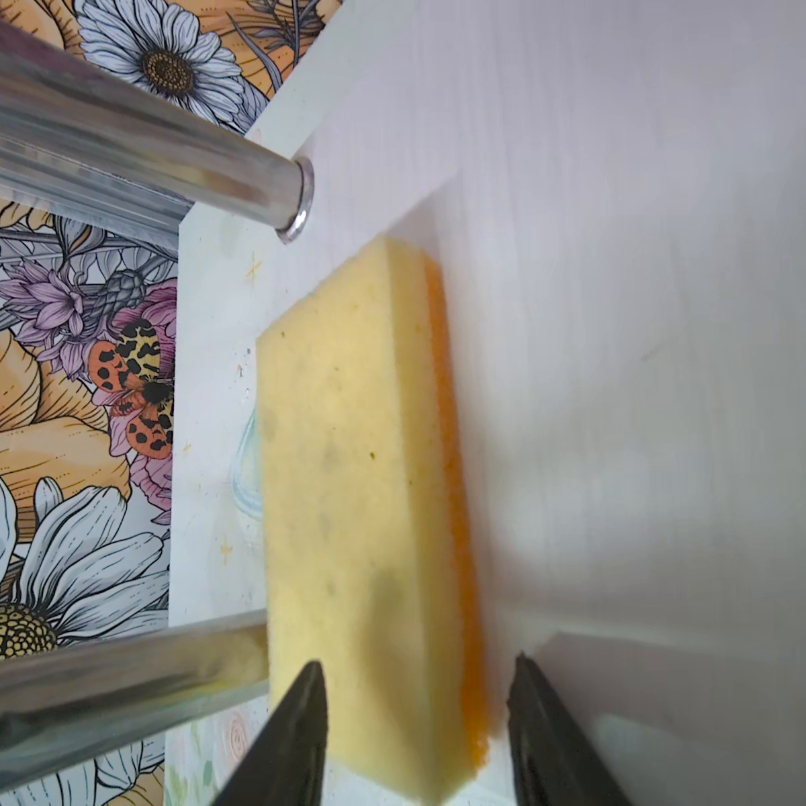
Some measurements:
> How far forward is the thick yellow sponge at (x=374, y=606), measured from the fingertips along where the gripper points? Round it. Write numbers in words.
one centimetre
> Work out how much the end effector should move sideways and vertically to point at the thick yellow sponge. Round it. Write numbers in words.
left one centimetre, up one centimetre
